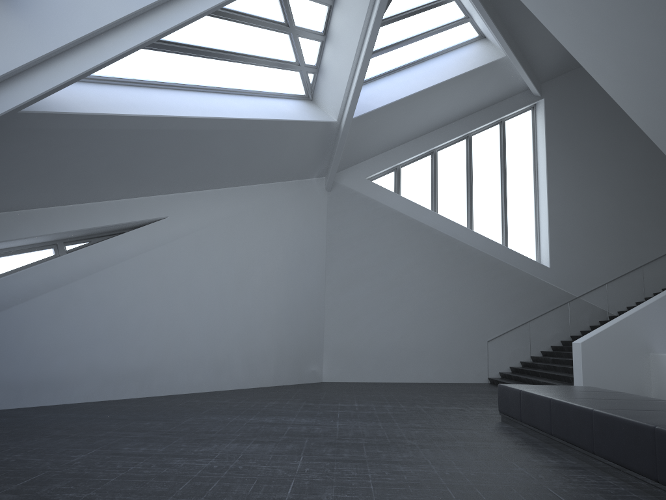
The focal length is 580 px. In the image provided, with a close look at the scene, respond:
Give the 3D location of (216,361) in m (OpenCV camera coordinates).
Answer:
(-2.61, 2.49, 12.90)

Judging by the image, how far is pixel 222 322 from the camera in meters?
13.1

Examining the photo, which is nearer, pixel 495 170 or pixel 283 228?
pixel 283 228

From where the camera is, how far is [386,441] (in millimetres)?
6979

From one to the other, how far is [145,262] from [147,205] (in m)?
1.23

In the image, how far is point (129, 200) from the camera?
11483 millimetres

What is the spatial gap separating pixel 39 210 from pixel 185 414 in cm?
439

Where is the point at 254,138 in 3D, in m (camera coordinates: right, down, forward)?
(-1.80, -2.56, 13.22)

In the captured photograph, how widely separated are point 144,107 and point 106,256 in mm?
2819

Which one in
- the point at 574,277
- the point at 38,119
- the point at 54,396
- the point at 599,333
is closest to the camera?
the point at 38,119

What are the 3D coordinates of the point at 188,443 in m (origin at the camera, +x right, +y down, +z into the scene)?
(-1.64, 2.18, 6.52)

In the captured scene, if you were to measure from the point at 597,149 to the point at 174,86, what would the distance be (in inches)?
590

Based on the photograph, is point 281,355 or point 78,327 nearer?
point 78,327

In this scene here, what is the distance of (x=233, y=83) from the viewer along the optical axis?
13115mm

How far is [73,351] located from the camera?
9.99 meters

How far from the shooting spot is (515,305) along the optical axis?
60.3 feet

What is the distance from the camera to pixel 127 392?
35.7ft

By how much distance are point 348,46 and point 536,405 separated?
978cm

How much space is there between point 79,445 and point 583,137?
18.9 meters

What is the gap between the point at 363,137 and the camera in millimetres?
16738

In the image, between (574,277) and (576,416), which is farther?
(574,277)

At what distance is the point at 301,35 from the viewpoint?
13.6 m

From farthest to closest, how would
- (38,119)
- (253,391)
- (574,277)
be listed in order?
(574,277) > (253,391) > (38,119)
